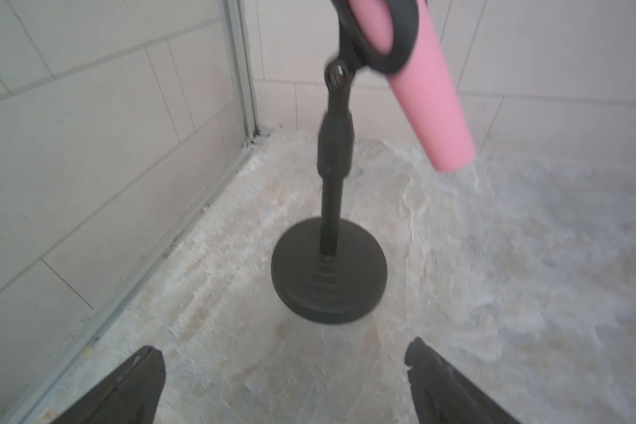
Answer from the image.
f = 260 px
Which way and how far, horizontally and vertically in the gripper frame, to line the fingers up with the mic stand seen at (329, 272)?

The sideways and vertical offset from the gripper's axis to the mic stand seen at (329, 272) is 3.7 centimetres right and 6.6 centimetres down.

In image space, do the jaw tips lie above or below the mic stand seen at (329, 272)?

The jaw tips appear below the mic stand seen at (329, 272) in the photo.

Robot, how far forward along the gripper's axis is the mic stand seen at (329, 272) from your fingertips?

The axial distance from the jaws to the mic stand seen at (329, 272) is 11.8 centimetres.

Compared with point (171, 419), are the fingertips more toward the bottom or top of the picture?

The fingertips are closer to the top edge than point (171, 419).

